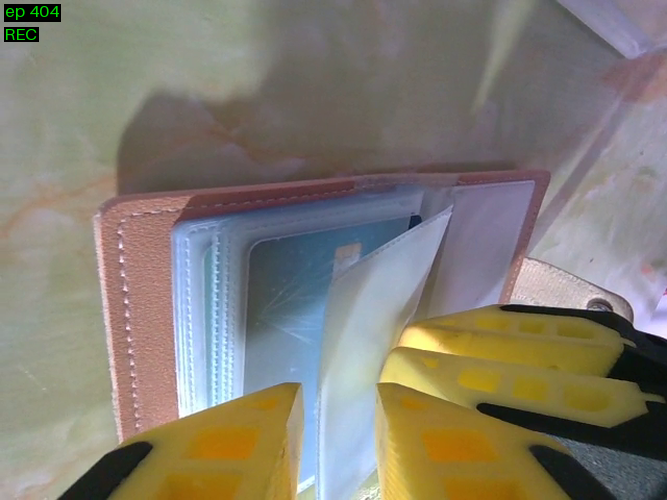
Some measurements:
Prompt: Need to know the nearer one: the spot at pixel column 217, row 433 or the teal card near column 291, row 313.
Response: spot at pixel column 217, row 433

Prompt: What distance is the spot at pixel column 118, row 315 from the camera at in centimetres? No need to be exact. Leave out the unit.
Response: 8

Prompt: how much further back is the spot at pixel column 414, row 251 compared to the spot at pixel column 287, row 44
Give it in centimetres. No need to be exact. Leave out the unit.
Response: 3

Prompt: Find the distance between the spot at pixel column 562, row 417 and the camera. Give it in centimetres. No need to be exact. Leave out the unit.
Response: 9

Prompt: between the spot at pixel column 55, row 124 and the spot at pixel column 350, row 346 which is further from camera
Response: spot at pixel column 350, row 346

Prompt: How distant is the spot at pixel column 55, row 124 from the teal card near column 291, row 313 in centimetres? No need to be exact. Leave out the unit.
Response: 6

